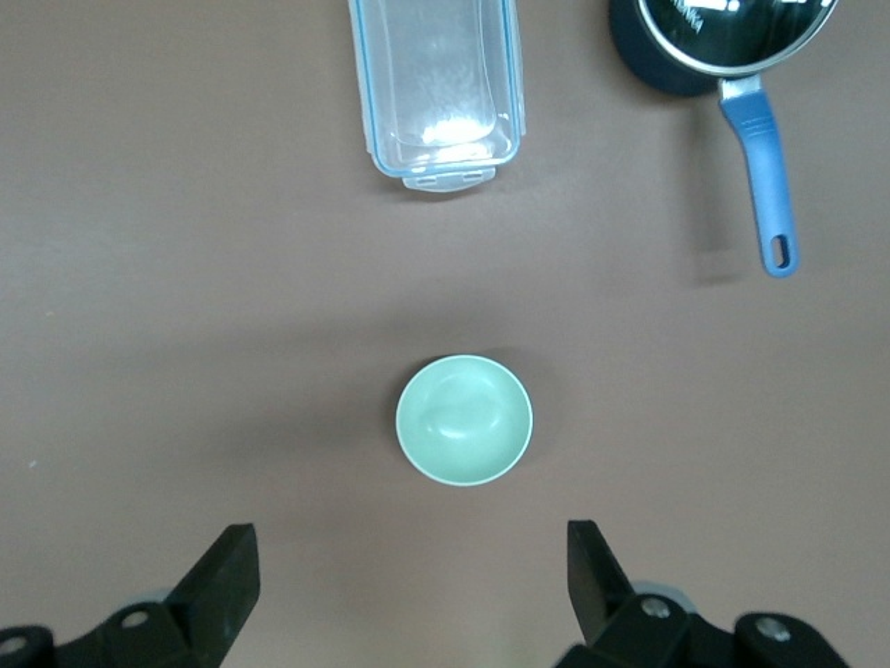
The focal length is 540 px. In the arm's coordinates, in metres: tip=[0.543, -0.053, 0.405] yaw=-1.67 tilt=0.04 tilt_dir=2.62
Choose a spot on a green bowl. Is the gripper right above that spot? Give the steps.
Green bowl: at (465, 409)
Spot straight below the gripper: (440, 334)
Gap right in the image ≈ 0.025 m
Gap up in the image ≈ -0.081 m
Image right, in the arm's axes = (cos(yaw), sin(yaw)) = (cos(-1.67), sin(-1.67)) = (-0.099, -0.995)
Image up, in the arm's axes = (-sin(yaw), cos(yaw)) = (0.995, -0.099)
Move = gap right * image right + gap up * image up = 0.025 * (-0.099, -0.995) + (-0.081) * (0.995, -0.099) = (-0.083, -0.017) m
Goal = tip + move = (0.543, -0.053) + (-0.083, -0.017) = (0.460, -0.070) m
Distance to move = sqrt((-0.083)^2 + (-0.017)^2) = 0.085 m
Lined up (within 0.02 m)? 0.085 >= 0.02, so no
